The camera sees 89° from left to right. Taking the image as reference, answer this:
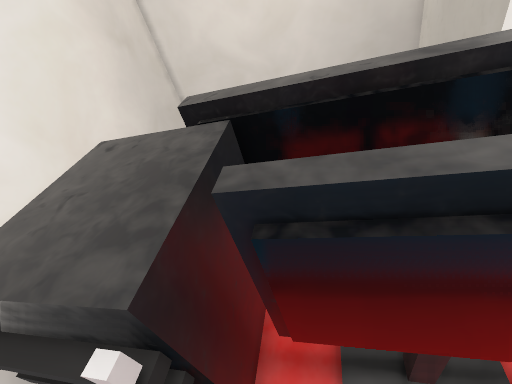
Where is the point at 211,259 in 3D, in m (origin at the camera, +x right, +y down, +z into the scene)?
(-0.067, 0.101, 0.388)

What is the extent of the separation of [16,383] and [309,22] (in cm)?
199.2

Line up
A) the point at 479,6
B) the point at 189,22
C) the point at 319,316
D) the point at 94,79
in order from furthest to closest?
the point at 189,22 → the point at 94,79 → the point at 479,6 → the point at 319,316

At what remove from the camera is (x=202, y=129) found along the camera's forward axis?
0.499 metres

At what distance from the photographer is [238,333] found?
46.3 centimetres

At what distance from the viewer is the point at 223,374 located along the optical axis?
15.62 inches

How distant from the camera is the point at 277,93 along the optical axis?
0.521m

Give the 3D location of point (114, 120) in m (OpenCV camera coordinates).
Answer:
(-0.712, -0.360, 1.304)

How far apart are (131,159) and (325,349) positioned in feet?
1.773

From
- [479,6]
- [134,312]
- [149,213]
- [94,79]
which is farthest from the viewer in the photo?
[94,79]

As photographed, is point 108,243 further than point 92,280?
Yes

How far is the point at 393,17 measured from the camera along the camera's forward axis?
1365 mm

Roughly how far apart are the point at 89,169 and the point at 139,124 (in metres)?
1.096

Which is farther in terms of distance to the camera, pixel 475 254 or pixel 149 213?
pixel 149 213

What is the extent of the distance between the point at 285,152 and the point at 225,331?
0.378 metres

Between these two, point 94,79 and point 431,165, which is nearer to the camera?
point 431,165

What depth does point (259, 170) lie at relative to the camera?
23.6 centimetres

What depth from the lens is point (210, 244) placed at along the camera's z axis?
388mm

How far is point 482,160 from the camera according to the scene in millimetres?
177

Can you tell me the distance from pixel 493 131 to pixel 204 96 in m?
0.579

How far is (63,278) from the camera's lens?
0.924ft

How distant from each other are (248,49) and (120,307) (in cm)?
167.2

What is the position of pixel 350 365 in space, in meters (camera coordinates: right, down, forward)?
(0.179, 0.328, 0.490)
